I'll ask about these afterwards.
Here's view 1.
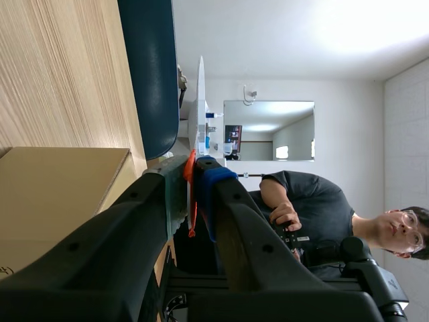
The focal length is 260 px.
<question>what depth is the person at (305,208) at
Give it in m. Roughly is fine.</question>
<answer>Roughly 1.1 meters.</answer>
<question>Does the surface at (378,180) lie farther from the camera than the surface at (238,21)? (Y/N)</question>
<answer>Y</answer>
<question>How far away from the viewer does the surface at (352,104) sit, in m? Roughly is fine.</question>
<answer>The depth is 2.6 meters.</answer>
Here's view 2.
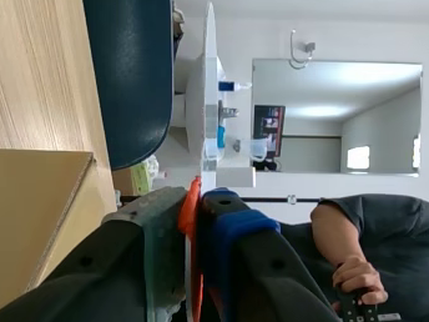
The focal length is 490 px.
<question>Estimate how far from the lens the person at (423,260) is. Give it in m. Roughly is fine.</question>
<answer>Maybe 1.0 meters.</answer>
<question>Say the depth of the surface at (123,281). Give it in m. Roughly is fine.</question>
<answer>Approximately 0.1 meters.</answer>
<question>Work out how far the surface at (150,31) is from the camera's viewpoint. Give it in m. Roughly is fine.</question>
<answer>Close to 0.6 meters.</answer>
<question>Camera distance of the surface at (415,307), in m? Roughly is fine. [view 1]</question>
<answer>Maybe 2.1 meters.</answer>
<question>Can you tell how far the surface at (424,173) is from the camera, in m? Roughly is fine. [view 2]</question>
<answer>I'd say 2.6 meters.</answer>
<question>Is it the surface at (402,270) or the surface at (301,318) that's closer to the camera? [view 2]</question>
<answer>Going with the surface at (301,318).</answer>
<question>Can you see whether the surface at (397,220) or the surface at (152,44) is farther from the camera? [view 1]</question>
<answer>The surface at (397,220) is more distant.</answer>
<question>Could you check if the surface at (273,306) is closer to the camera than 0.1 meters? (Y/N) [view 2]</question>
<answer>Y</answer>
